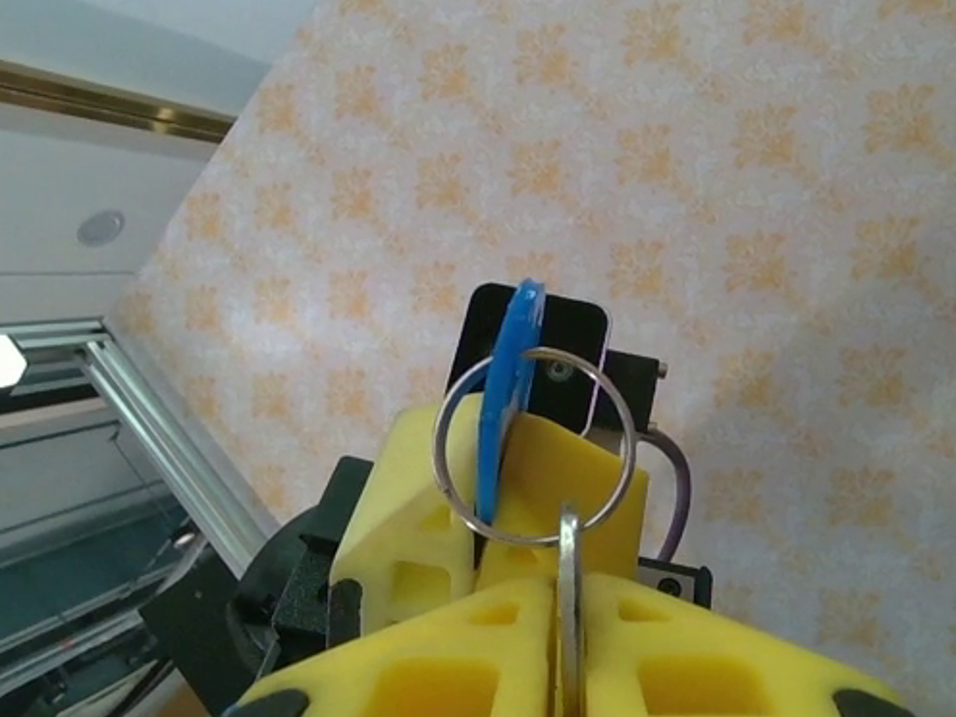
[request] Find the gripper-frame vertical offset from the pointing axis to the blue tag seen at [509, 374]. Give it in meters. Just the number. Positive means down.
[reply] -0.027
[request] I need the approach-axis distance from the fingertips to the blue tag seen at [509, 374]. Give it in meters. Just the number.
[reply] 0.011
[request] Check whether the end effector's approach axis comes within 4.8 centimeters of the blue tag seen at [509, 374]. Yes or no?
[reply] yes
